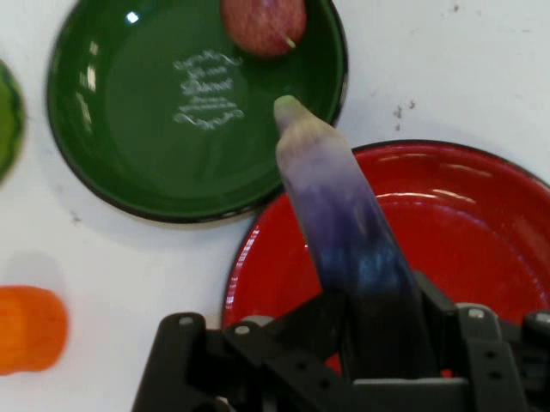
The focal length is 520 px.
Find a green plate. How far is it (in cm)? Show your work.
Location: (172, 155)
Endpoints: (47, 111), (339, 111)
Apparent size = 339 − 47 = 292 px
True size ≈ 21.4 cm
Distance from the camera = focal length × true size / apparent size = 520 × 21.4 / 292 = 38.1 cm
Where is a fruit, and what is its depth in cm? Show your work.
Location: (262, 24)
Endpoints: (226, 28), (304, 28)
Apparent size = 304 − 226 = 78 px
True size ≈ 5.6 cm
Distance from the camera = focal length × true size / apparent size = 520 × 5.6 / 78 = 37.3 cm
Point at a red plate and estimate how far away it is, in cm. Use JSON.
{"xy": [480, 233], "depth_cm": 35.2}
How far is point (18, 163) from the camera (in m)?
0.419
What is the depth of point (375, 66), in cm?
39.8
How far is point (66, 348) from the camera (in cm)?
38.0
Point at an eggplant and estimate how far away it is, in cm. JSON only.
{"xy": [345, 233], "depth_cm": 17.2}
